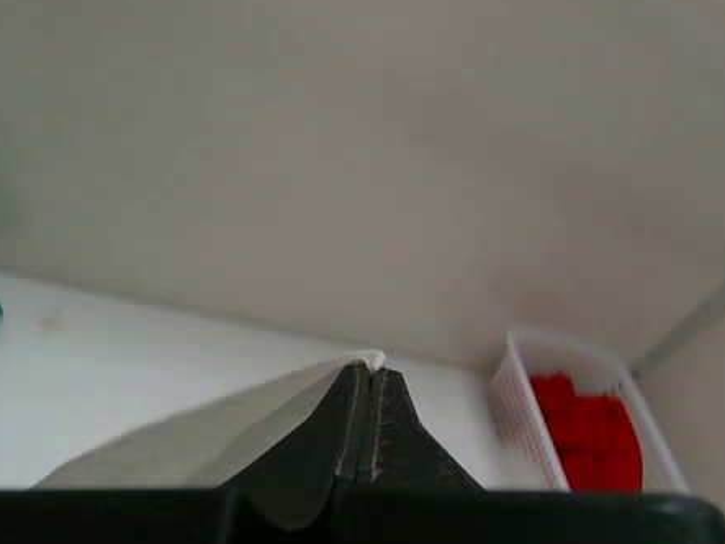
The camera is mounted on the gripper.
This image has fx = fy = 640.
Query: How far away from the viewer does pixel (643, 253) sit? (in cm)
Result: Relative to the camera, pixel (643, 253) sits at a depth of 85.9cm.
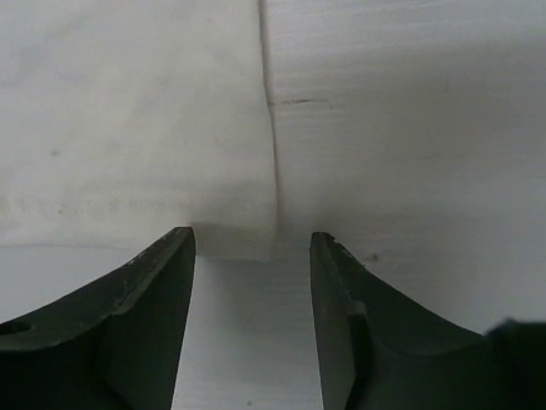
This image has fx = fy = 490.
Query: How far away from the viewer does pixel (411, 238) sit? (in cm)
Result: Relative to the camera, pixel (411, 238) sits at a depth of 14.3cm.
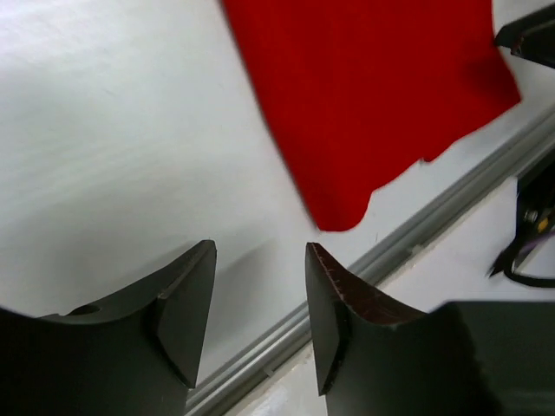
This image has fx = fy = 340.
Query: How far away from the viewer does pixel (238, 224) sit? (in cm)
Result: Relative to the camera, pixel (238, 224) sits at a depth of 17.5cm.
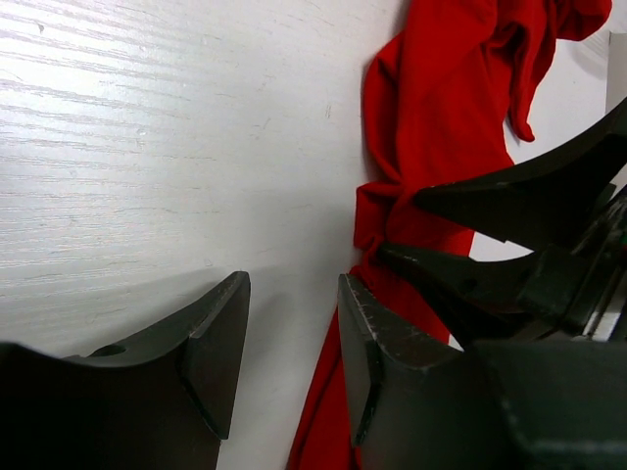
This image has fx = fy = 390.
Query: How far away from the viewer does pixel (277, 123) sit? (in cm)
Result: Relative to the camera, pixel (277, 123) sits at a depth of 17.3cm.
